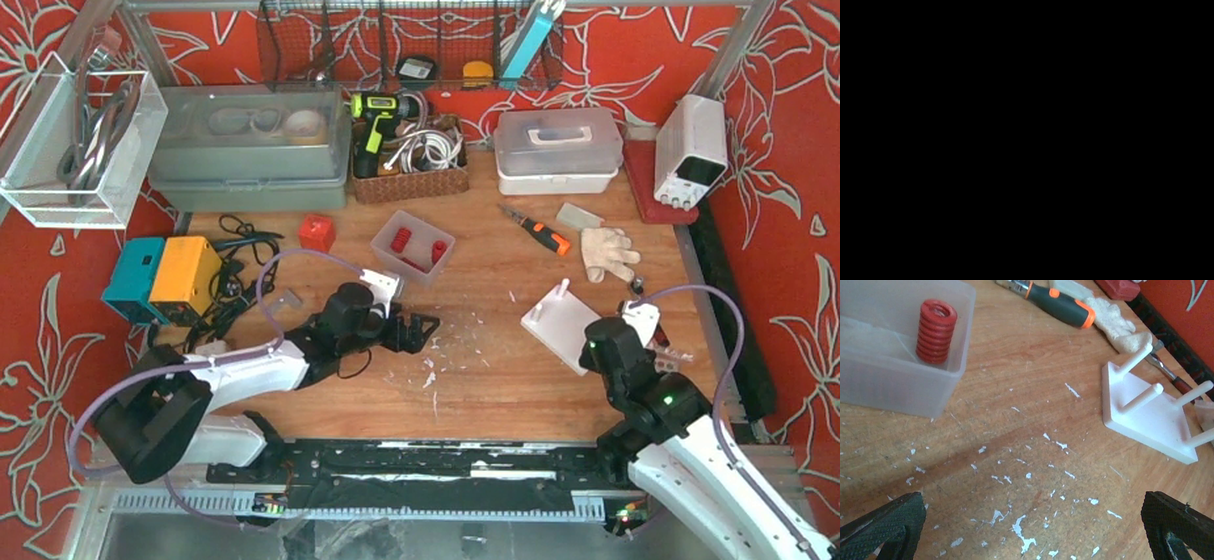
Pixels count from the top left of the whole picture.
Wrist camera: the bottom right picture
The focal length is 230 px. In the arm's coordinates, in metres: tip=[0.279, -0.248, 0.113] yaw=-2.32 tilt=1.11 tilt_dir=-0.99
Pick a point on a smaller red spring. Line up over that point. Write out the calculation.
Smaller red spring: pixel (935, 332)
Where the gripper would land: (975, 537)
Gap right in the picture ~ -0.070 m
Gap up in the picture ~ 0.148 m
Picture right, in the arm's axes = (cos(yaw), sin(yaw)) = (cos(-2.32), sin(-2.32)) = (-0.681, -0.732)
Picture up, in the arm's axes = (-sin(yaw), cos(yaw)) = (0.732, -0.681)
Move = gap right * picture right + gap up * picture up = -0.070 * (-0.681, -0.732) + 0.148 * (0.732, -0.681) = (0.156, -0.050) m
Goal = tip + move = (0.279, -0.248) + (0.156, -0.050) = (0.435, -0.298) m
Length of the move = sqrt(0.156**2 + (-0.050)**2) = 0.164 m
Already lined up (within 0.02 m)? 0.164 >= 0.02, so no
